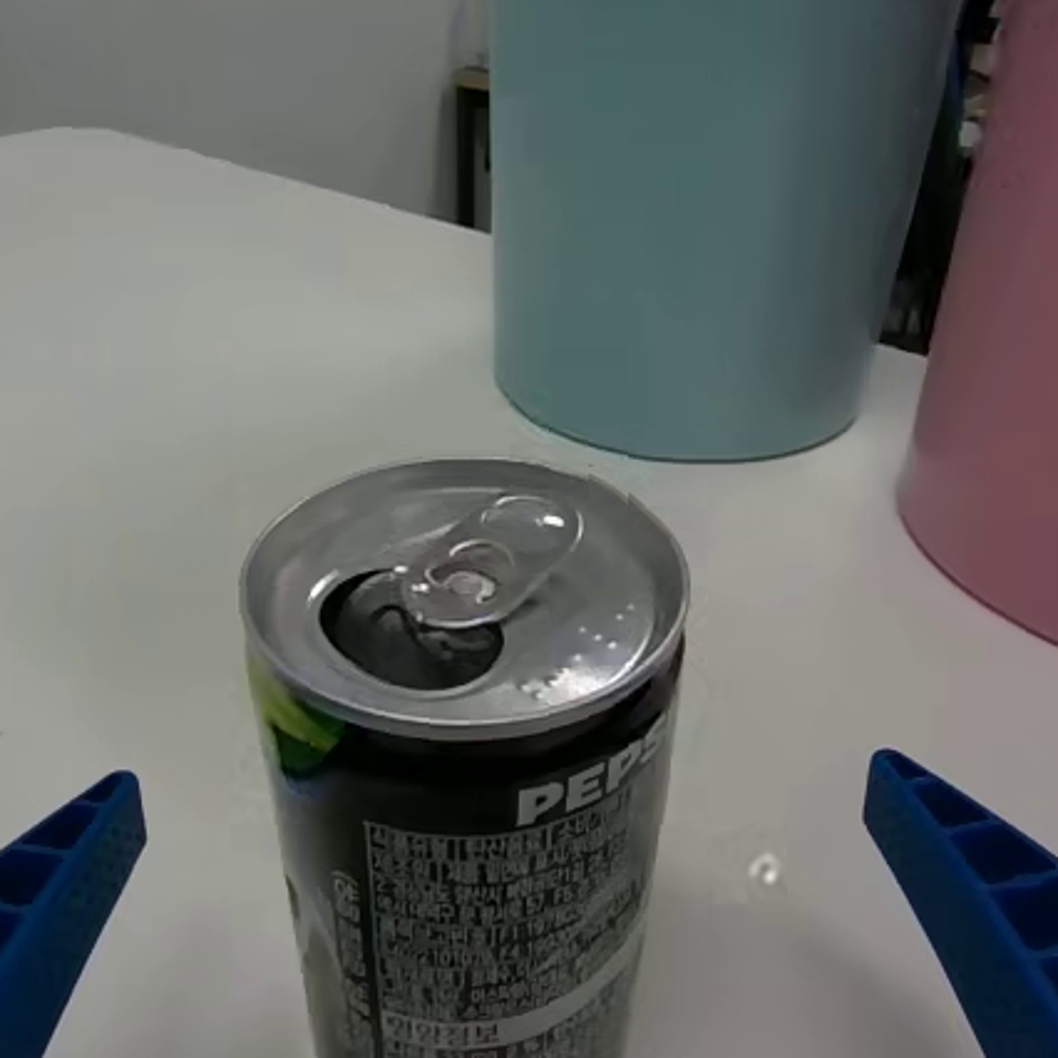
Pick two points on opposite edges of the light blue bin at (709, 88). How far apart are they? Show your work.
True size ≈ 14.4 cm
Opposite edges: (490, 86), (942, 86)
Size in pixels = 942 - 490 = 452 px
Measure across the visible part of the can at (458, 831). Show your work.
True size ≈ 4.7 cm
Opposite edges: (279, 831), (659, 831)
Size in pixels = 659 - 279 = 380 px
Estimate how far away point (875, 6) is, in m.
0.267
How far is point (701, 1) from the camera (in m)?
0.264
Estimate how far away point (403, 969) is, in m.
0.116
